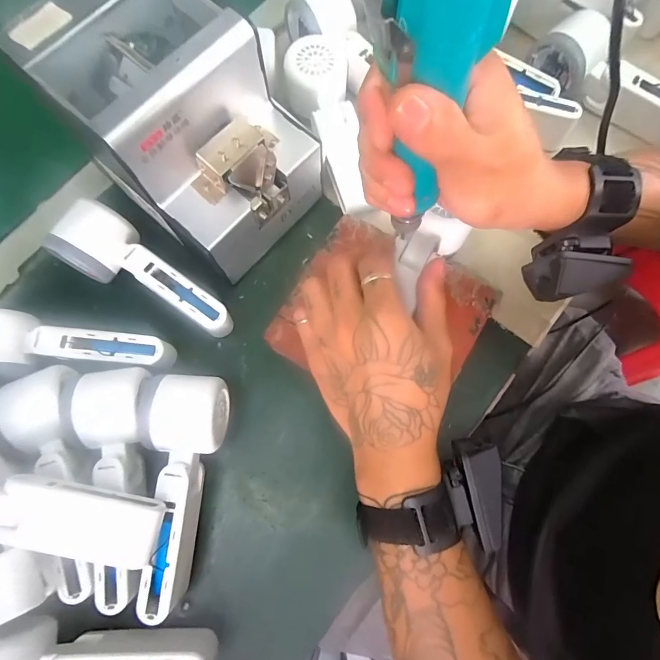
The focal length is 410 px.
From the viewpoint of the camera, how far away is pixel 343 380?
26.9 cm

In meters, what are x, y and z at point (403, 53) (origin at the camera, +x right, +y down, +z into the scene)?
(0.028, -0.104, 0.153)

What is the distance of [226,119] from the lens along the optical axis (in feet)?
0.973

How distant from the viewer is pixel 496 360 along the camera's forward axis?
1.146 ft

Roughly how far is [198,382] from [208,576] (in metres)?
0.147

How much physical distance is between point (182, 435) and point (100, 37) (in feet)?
0.926

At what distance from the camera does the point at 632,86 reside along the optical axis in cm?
36.0

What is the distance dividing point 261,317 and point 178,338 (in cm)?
7.5

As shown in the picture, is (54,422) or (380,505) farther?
(54,422)

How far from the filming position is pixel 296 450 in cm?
33.4

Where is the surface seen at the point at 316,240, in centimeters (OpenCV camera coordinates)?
(-1.2, -8.3, 37.8)

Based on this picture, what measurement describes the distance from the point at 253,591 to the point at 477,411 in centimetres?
22.4

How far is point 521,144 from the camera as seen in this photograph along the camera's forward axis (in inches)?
8.07

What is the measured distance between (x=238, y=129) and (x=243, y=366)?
0.611 ft

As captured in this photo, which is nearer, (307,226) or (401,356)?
(401,356)

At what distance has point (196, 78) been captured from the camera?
260 mm

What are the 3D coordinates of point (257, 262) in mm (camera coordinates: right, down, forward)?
(-66, -62, 373)

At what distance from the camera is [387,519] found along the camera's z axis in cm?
25.2

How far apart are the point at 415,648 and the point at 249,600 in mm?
130

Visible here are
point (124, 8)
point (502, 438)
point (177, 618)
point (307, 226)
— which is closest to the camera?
point (124, 8)

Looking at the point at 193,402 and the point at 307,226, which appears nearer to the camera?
the point at 193,402

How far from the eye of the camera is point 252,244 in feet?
1.207

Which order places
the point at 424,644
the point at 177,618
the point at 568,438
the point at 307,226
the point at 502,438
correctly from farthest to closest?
the point at 502,438, the point at 568,438, the point at 307,226, the point at 177,618, the point at 424,644
